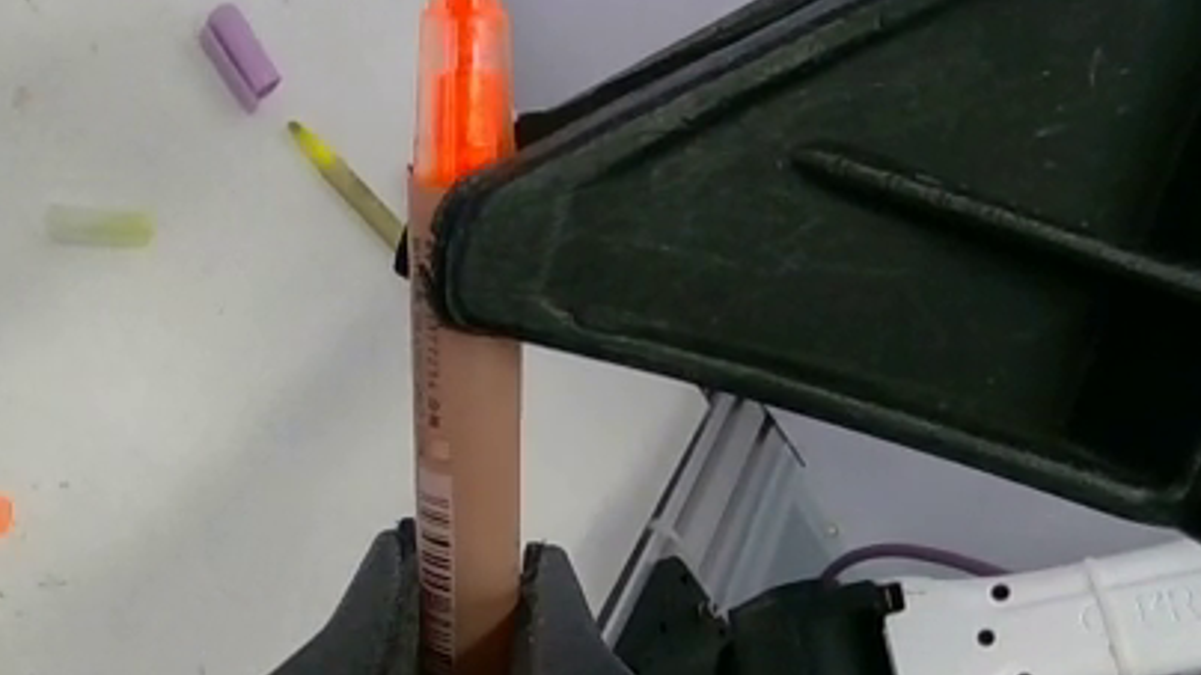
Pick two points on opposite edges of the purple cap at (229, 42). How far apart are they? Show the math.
Real size ≈ 4.2 cm
Endpoints: (211, 13), (264, 96)
Size in pixels = √((264 − 211)² + (96 − 13)²) = 98 px
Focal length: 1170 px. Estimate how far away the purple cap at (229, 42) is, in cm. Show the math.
Distance = focal length × real size / size in pixels = 1170 × 4.2 / 98 = 50.1 cm
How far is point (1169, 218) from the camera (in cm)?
12.1
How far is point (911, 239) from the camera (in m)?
0.116
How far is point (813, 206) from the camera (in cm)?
11.2
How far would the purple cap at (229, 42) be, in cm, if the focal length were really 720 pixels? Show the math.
Distance = focal length × real size / size in pixels = 720 × 4.2 / 98 = 30.9 cm
